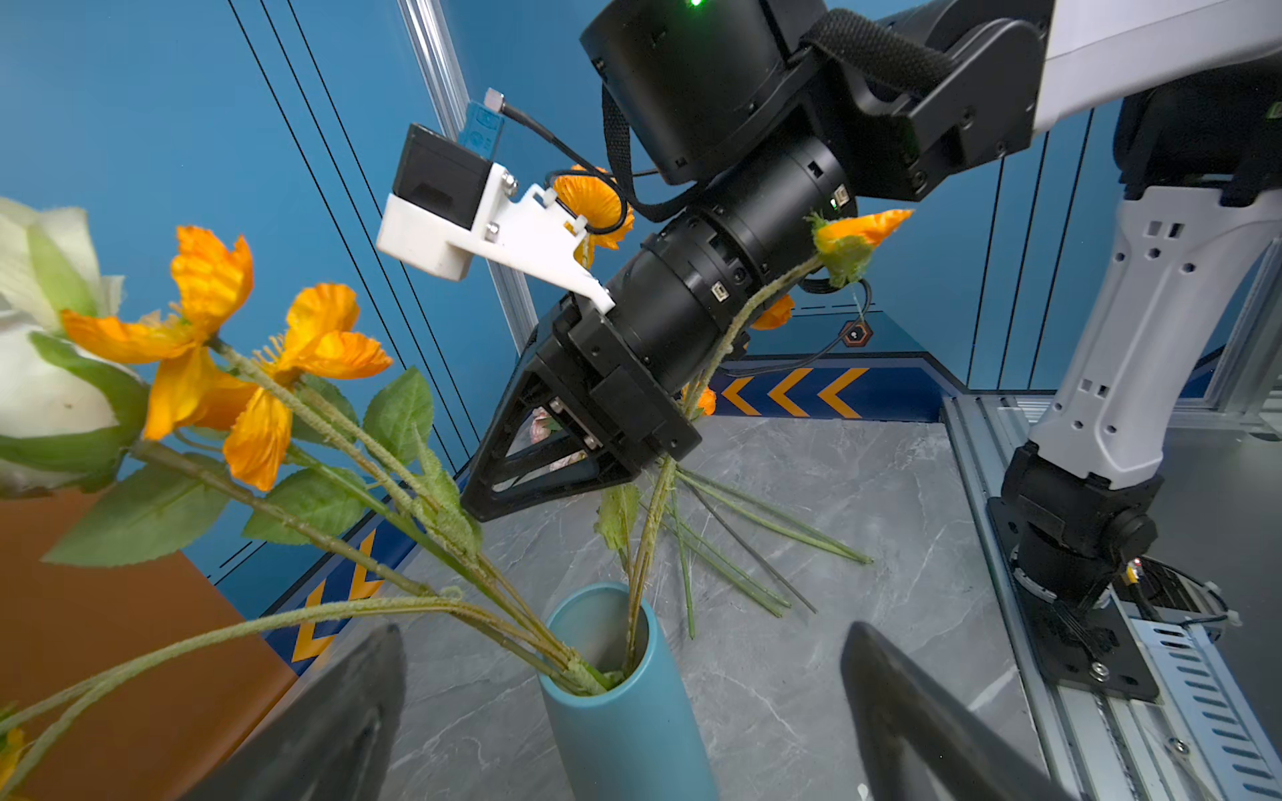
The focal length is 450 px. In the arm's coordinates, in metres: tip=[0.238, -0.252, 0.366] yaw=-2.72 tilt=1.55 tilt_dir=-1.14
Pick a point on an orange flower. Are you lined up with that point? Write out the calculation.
Orange flower: at (318, 348)
Where the gripper would land if lowered straight down: below the image
Gap right in the image ≈ -0.097 m
Gap up in the image ≈ 0.087 m
Image right, in the arm's axes = (cos(yaw), sin(yaw)) = (cos(-2.72), sin(-2.72)) = (-0.912, -0.409)
Image up, in the arm's axes = (-sin(yaw), cos(yaw)) = (0.409, -0.912)
Move = gap right · image right + gap up · image up = -0.097 · (-0.912, -0.409) + 0.087 · (0.409, -0.912) = (0.124, -0.040) m
Target = tip + move = (0.238, -0.252) + (0.124, -0.040) = (0.362, -0.292) m
Distance to move = √(0.124² + (-0.040)²) = 0.130 m
Lined up (within 0.02 m)? 0.130 ≥ 0.02, so no
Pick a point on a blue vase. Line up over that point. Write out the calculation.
Blue vase: at (634, 755)
Where the gripper would land if lowered straight down: below the image
Gap right in the image ≈ -0.033 m
Gap up in the image ≈ 0.068 m
Image right, in the arm's axes = (cos(yaw), sin(yaw)) = (cos(-2.72), sin(-2.72)) = (-0.912, -0.409)
Image up, in the arm's axes = (-sin(yaw), cos(yaw)) = (0.409, -0.912)
Move = gap right · image right + gap up · image up = -0.033 · (-0.912, -0.409) + 0.068 · (0.409, -0.912) = (0.058, -0.049) m
Target = tip + move = (0.238, -0.252) + (0.058, -0.049) = (0.296, -0.301) m
Distance to move = √(0.058² + (-0.049)²) = 0.076 m
Already lined up (within 0.02 m)? 0.076 ≥ 0.02, so no
